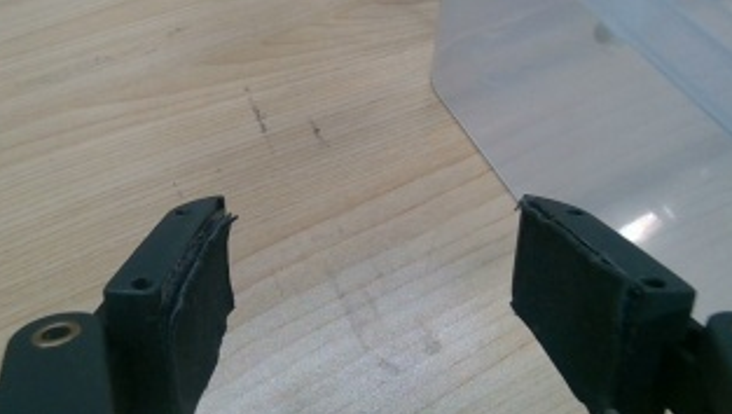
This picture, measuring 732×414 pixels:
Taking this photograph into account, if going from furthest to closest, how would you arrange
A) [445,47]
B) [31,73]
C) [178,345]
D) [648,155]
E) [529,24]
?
[31,73] > [445,47] > [529,24] > [648,155] > [178,345]

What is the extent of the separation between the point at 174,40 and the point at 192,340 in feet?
0.689

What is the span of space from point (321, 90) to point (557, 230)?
0.161 metres

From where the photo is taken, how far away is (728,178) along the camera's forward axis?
12.0cm

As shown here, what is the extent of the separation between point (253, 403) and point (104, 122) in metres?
0.142

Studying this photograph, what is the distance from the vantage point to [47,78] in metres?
0.231

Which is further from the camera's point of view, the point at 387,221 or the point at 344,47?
the point at 344,47

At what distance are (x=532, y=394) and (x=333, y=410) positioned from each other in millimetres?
63

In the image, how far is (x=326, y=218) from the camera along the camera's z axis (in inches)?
7.73

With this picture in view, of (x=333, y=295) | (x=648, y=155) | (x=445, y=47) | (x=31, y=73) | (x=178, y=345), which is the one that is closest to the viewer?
(x=178, y=345)

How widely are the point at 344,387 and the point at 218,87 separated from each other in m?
0.145

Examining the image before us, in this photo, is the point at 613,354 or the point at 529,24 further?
the point at 529,24

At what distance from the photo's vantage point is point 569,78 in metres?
0.152

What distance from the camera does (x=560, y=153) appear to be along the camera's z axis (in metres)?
0.169

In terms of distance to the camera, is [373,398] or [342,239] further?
[342,239]

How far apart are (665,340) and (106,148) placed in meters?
0.211

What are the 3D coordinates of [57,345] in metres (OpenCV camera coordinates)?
(-0.040, 0.018, 0.062)

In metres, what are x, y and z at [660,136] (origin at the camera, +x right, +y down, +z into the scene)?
(0.072, -0.017, 0.131)

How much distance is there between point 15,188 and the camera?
0.652 ft

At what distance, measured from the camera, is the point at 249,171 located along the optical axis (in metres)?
0.207

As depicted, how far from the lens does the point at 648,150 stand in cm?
13.7

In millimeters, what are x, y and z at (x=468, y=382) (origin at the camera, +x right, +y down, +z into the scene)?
(33, 56, 167)

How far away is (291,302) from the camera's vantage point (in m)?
0.179
